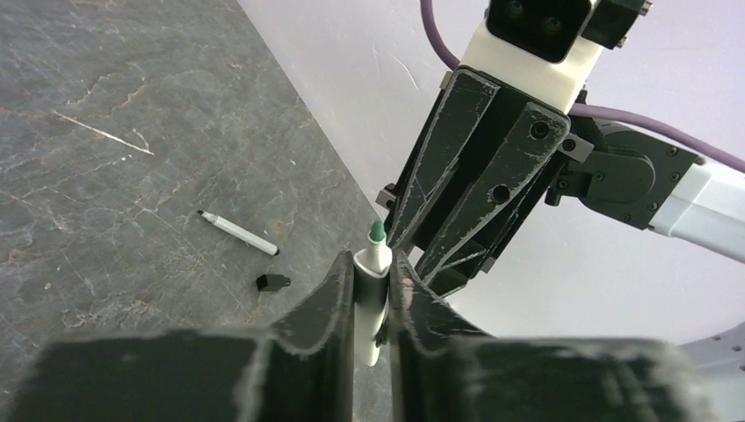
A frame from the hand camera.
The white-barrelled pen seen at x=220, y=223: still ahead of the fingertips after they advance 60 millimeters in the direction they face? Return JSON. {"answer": true}
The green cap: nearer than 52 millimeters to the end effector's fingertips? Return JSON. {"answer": true}
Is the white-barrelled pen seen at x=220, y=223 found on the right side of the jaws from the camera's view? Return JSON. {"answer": false}
